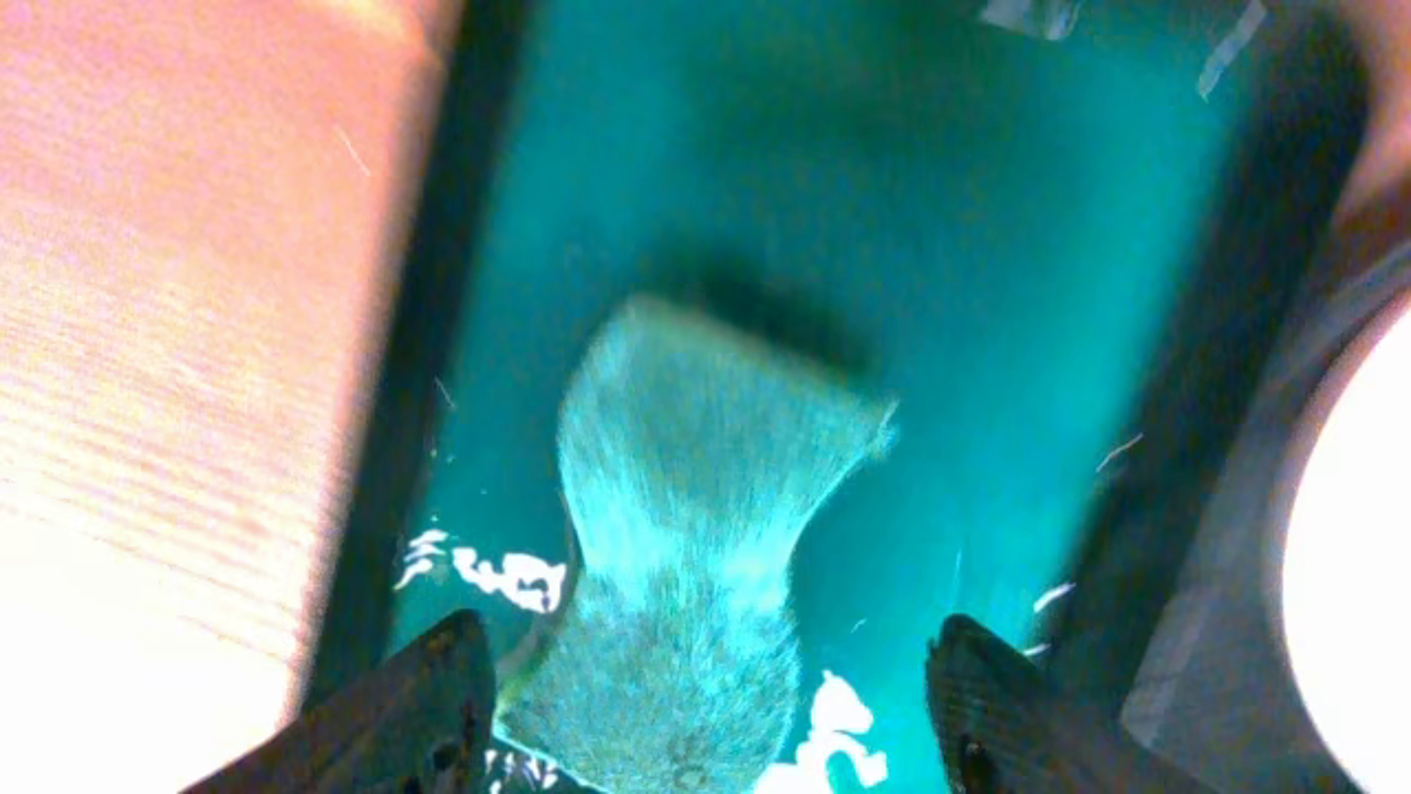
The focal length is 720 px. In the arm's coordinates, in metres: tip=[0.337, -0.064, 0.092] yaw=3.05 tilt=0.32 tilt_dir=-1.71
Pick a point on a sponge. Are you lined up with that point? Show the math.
Sponge: at (695, 477)
Spot straight below the gripper: (701, 501)
Gap right in the image ≈ -0.001 m
Gap up in the image ≈ 0.005 m
Image right, in the arm's axes = (cos(yaw), sin(yaw)) = (cos(3.05), sin(3.05)) = (-0.996, 0.091)
Image up, in the arm's axes = (-sin(yaw), cos(yaw)) = (-0.091, -0.996)
Move = gap right · image right + gap up · image up = -0.001 · (-0.996, 0.091) + 0.005 · (-0.091, -0.996) = (0.001, -0.005) m
New position = tip + move = (0.337, -0.064) + (0.001, -0.005) = (0.338, -0.069) m
Distance to move = √(0.001² + (-0.005)²) = 0.005 m
Lined up (within 0.02 m)? 0.005 < 0.02, so yes
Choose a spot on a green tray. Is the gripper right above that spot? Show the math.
Green tray: at (995, 263)
Spot straight below the gripper: (701, 501)
Gap right in the image ≈ 0.074 m
Gap up in the image ≈ 0.056 m
Image right, in the arm's axes = (cos(yaw), sin(yaw)) = (cos(3.05), sin(3.05)) = (-0.996, 0.091)
Image up, in the arm's axes = (-sin(yaw), cos(yaw)) = (-0.091, -0.996)
Move = gap right · image right + gap up · image up = 0.074 · (-0.996, 0.091) + 0.056 · (-0.091, -0.996) = (-0.079, -0.049) m
New position = tip + move = (0.337, -0.064) + (-0.079, -0.049) = (0.258, -0.113) m
Distance to move = √((-0.079)² + (-0.049)²) = 0.093 m
Lined up (within 0.02 m)? 0.093 ≥ 0.02, so no
